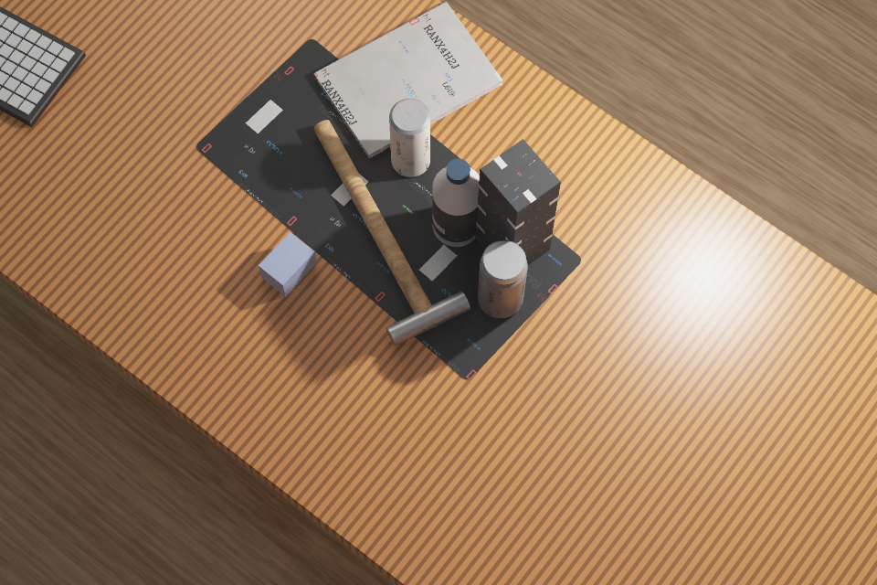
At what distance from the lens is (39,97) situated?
91.61 inches

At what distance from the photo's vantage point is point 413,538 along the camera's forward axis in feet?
6.958

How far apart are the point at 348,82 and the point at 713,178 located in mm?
912

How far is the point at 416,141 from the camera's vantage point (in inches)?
86.59

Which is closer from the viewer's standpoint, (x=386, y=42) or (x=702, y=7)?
(x=386, y=42)

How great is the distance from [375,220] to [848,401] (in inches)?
25.93

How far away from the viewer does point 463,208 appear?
7.065 feet

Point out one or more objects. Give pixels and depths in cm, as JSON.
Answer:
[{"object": "jar", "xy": [501, 279], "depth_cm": 210.6}, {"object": "hammer", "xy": [389, 248], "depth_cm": 223.6}]

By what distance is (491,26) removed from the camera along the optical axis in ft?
10.250

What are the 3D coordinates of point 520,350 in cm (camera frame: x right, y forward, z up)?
(10.6, 221.3, -7.6)

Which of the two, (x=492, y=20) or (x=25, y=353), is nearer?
(x=25, y=353)

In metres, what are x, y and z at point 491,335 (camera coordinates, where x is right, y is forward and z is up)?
(0.069, 2.219, -0.055)

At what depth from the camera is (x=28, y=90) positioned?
233.1 cm

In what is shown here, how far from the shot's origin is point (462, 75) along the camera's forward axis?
2.346 meters

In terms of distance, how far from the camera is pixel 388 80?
2.343 meters

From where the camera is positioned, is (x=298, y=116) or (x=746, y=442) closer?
(x=746, y=442)

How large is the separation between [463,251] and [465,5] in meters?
0.998

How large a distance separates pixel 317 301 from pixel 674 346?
0.472 metres
